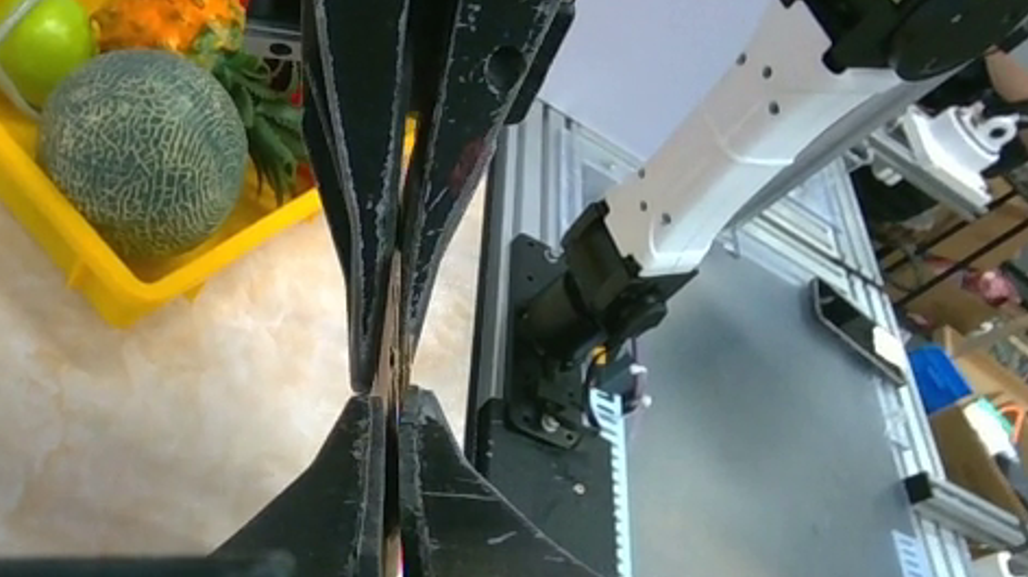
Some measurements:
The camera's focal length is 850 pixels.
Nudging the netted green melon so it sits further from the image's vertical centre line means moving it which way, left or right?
Left
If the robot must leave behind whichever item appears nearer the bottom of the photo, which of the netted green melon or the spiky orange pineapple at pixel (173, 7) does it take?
The spiky orange pineapple
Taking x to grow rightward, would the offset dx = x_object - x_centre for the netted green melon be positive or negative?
Negative
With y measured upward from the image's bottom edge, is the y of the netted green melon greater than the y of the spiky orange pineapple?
No
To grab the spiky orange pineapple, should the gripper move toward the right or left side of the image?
Left
